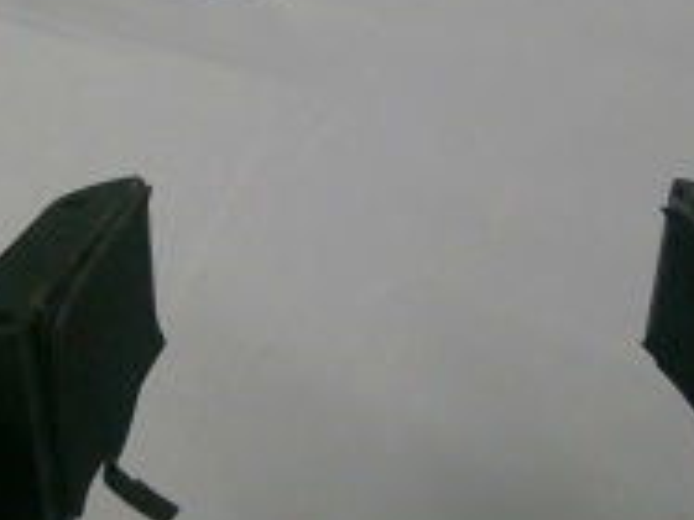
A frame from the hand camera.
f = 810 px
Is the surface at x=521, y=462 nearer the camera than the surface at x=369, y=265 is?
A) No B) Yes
B
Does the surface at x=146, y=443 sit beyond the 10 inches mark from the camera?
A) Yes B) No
B
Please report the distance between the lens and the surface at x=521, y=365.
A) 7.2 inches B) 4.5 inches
A
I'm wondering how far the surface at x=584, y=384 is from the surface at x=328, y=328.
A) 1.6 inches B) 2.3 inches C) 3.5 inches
B
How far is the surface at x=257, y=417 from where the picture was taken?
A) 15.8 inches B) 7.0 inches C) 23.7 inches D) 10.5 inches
B
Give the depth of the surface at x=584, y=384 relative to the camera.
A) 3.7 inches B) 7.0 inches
B
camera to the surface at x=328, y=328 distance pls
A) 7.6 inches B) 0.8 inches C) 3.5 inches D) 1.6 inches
A
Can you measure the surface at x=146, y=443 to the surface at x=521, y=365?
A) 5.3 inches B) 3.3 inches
B
